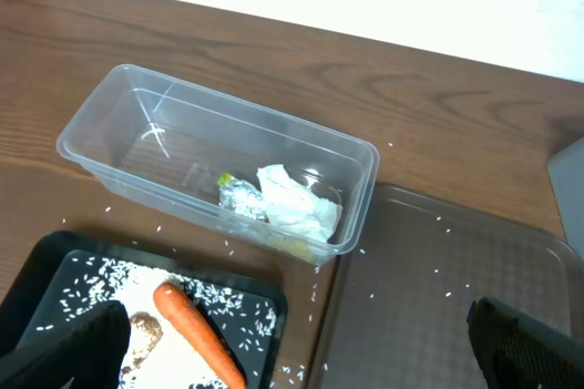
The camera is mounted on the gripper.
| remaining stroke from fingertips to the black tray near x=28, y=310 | 20 cm |
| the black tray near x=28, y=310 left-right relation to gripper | left |
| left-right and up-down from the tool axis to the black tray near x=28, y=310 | left by 28 cm, down by 20 cm |
